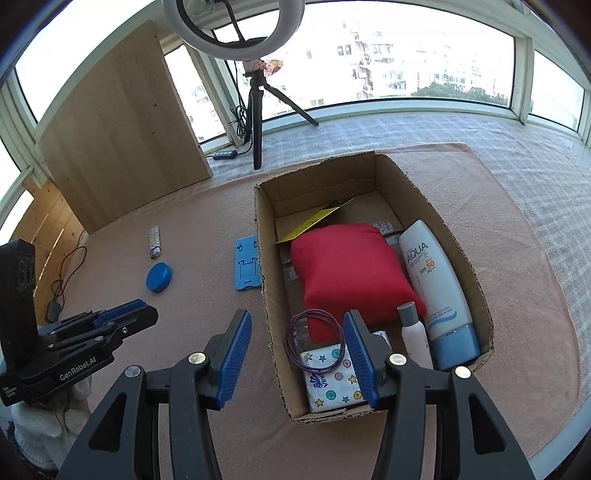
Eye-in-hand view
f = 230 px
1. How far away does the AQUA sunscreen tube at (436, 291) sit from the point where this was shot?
about 168 millimeters
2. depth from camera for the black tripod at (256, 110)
about 359 millimeters
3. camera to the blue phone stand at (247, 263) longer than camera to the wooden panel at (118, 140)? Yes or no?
no
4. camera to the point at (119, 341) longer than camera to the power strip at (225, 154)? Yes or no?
no
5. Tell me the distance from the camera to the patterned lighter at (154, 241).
about 362 millimeters
